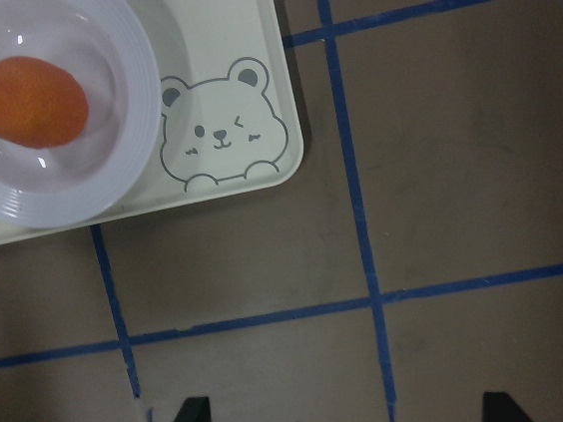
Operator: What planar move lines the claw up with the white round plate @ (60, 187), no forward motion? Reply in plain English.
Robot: Just 23.9 cm to the left and 7.6 cm up.
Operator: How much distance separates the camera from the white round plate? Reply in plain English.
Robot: Roughly 42.1 cm from the viewpoint.
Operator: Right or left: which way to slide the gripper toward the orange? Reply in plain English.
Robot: Left, as far as I can tell.
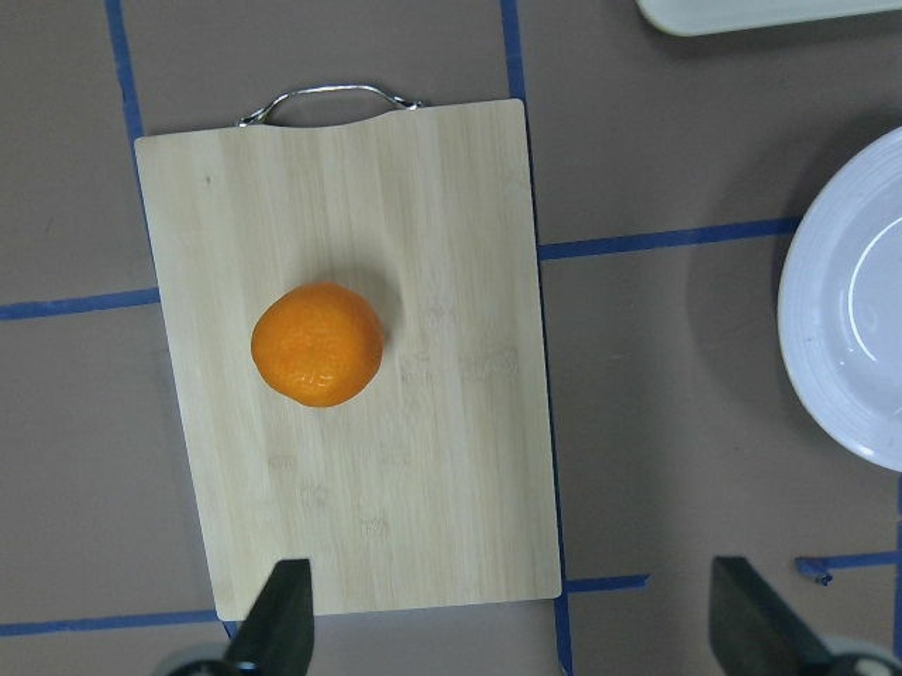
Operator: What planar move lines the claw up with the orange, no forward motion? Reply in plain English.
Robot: Just 8.9 cm to the left and 3.7 cm up.
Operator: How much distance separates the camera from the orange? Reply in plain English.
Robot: Roughly 35.6 cm from the viewpoint.
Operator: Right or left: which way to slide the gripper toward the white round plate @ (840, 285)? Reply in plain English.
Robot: Right, as far as I can tell.
